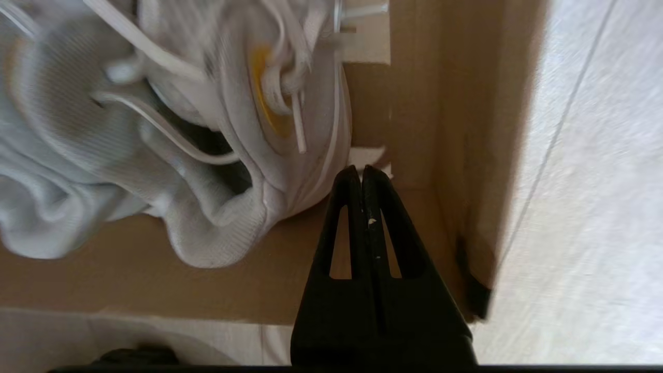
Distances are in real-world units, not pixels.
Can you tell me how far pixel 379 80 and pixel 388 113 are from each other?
0.02 meters

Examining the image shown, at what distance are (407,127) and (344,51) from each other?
5.9 centimetres

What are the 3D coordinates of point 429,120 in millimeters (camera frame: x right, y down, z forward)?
(59, -41, 203)

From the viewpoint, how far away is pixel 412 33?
18.0 cm

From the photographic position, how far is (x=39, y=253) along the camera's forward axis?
138mm

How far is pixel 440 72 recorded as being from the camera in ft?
0.61

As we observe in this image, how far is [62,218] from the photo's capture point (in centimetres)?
13.6

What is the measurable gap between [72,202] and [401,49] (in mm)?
174

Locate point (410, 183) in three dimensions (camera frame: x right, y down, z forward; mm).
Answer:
(52, -3, 223)

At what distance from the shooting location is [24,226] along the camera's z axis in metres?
0.14

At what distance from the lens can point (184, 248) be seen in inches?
4.89

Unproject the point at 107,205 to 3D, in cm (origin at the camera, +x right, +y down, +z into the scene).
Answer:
(-9.4, 0.8, 13.8)

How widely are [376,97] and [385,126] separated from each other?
0.02 meters

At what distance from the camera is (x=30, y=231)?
137 millimetres

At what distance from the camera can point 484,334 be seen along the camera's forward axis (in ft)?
0.97

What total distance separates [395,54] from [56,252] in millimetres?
188

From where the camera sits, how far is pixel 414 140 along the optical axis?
0.21 m
